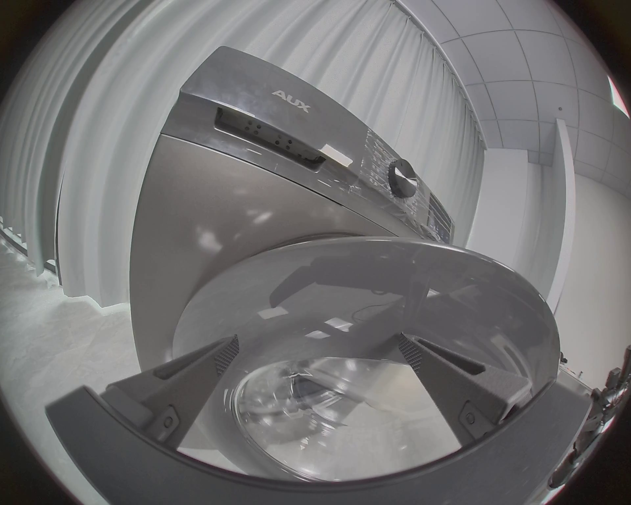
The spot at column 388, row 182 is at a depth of 22.1 cm.
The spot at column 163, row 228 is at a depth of 13.2 cm.
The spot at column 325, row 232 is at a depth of 20.8 cm.
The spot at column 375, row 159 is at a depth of 20.5 cm.
